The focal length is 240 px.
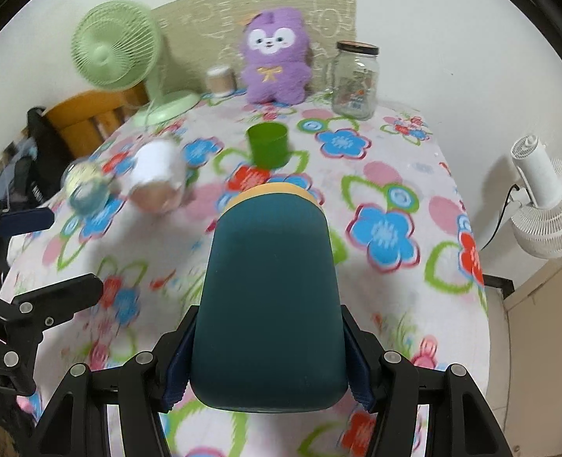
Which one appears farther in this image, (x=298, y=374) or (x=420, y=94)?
(x=420, y=94)

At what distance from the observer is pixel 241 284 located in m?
0.088

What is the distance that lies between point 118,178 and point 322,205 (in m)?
0.328

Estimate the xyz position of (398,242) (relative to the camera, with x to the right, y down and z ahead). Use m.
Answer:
(0.120, 0.013, 0.224)

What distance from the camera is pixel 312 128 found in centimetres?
37.1

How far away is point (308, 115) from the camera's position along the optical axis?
40.2 cm

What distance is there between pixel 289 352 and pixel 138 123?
58.8 centimetres

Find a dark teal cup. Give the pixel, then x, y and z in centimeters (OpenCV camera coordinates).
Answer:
[270, 298], at (-0.4, 2.5, 8.4)

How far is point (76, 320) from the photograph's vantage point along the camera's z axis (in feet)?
0.584

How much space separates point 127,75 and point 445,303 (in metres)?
0.605

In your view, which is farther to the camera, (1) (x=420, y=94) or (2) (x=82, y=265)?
(1) (x=420, y=94)

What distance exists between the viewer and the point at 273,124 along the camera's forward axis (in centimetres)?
30.1

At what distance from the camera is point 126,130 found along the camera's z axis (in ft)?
1.510

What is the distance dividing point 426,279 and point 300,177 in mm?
184

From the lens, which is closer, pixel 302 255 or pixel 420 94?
pixel 302 255

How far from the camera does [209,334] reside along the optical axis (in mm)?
80

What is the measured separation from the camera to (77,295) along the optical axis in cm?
8.3

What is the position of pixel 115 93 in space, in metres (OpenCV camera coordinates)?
(-0.482, -0.422, 0.510)
